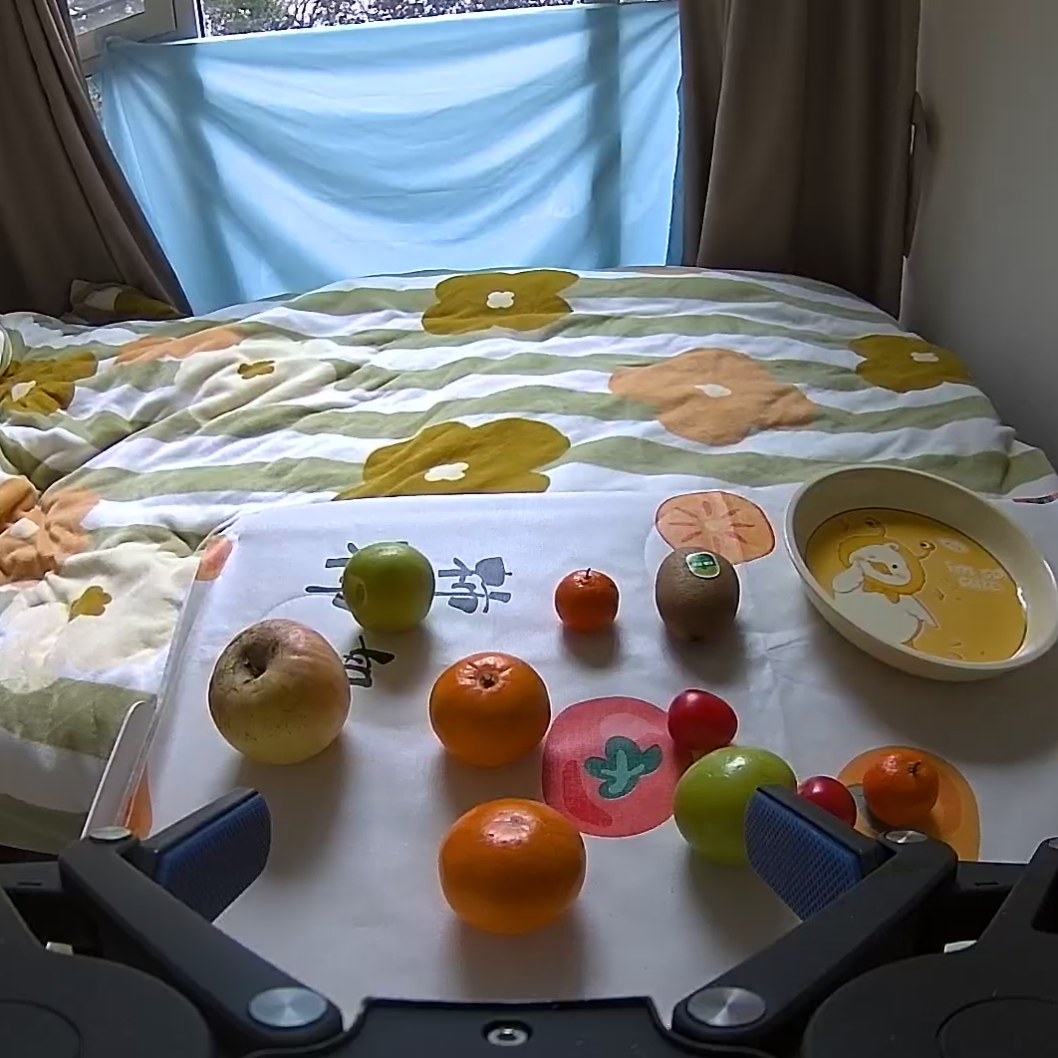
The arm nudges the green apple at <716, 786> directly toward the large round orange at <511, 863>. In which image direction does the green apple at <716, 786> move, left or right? Left.
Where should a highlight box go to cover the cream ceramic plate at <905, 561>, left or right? Right.
